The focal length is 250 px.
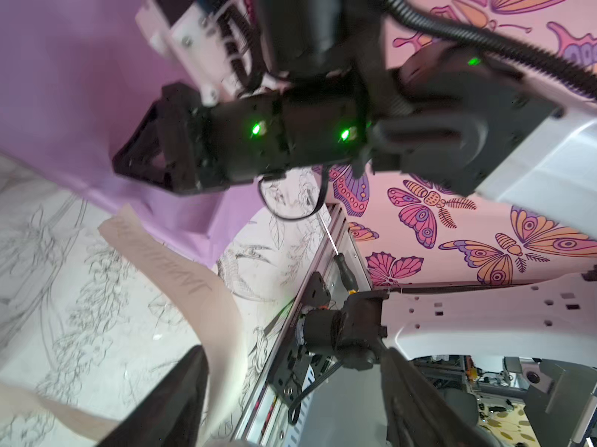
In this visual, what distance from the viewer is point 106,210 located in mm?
211

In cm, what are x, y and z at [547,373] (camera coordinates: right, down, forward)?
(58.1, 32.6, 60.4)

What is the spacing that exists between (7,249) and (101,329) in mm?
81

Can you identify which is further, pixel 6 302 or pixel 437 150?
pixel 6 302

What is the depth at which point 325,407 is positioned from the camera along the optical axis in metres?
0.447

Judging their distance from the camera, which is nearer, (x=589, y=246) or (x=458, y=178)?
(x=458, y=178)

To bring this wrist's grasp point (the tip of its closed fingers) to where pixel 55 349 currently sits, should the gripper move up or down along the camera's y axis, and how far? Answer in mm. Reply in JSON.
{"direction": "down", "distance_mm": 34}

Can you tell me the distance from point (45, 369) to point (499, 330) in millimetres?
373

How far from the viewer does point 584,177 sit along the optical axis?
13.4cm

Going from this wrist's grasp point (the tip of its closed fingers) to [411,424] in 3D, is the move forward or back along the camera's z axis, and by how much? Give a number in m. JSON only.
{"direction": "back", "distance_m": 0.019}

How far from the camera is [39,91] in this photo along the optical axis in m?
0.185

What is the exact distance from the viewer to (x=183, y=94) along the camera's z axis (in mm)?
155

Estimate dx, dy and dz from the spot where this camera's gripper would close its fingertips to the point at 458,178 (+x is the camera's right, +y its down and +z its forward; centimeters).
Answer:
(9.3, -7.3, 4.7)

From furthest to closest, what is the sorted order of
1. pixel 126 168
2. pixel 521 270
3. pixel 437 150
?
1. pixel 521 270
2. pixel 126 168
3. pixel 437 150

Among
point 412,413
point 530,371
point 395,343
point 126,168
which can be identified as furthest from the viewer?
point 530,371

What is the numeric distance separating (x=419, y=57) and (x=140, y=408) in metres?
0.188

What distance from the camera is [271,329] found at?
362mm

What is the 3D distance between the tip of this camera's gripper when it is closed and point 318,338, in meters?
0.305

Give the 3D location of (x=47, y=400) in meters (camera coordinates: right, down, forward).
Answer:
(-0.170, 0.113, 0.169)

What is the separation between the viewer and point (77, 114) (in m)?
0.203

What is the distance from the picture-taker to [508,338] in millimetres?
245

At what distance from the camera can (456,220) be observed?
1.781ft

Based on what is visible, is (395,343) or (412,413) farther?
(395,343)

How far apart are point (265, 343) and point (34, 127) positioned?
316mm

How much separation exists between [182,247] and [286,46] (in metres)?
0.209

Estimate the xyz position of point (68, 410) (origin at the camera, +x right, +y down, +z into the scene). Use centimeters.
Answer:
(-16.3, 12.4, 17.7)

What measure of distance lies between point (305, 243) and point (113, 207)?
0.311 meters
